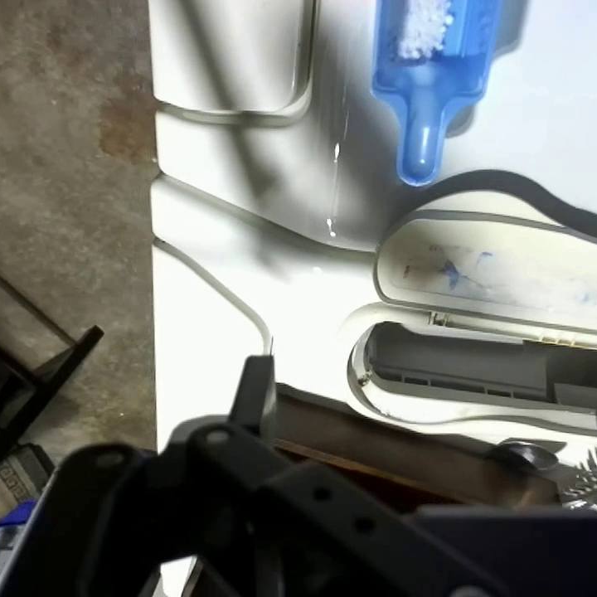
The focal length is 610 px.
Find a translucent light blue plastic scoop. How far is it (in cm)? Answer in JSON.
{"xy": [428, 80], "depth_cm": 32.7}
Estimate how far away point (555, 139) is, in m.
0.389
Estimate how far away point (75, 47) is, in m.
1.225
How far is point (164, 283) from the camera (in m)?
0.563
